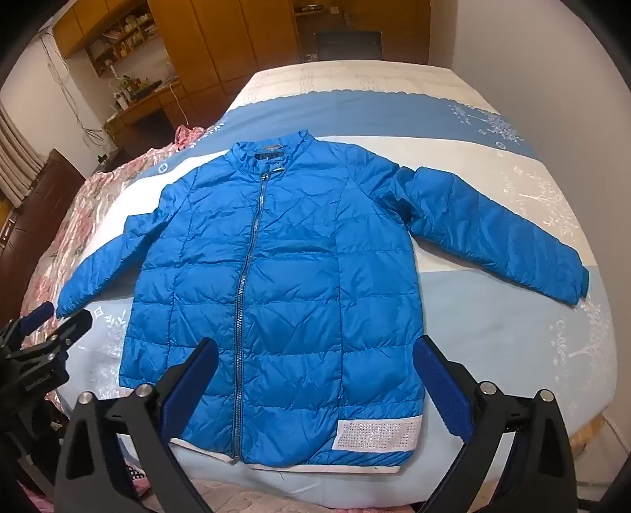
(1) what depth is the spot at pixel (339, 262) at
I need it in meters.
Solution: 0.32m
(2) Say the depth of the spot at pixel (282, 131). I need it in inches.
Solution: 21in
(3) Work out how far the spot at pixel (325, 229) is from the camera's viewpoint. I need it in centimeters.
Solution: 36cm
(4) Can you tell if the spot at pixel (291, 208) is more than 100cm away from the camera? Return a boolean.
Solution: False
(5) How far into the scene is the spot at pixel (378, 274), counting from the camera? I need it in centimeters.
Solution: 30cm
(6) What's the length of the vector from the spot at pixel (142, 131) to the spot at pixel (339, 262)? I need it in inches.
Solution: 112in
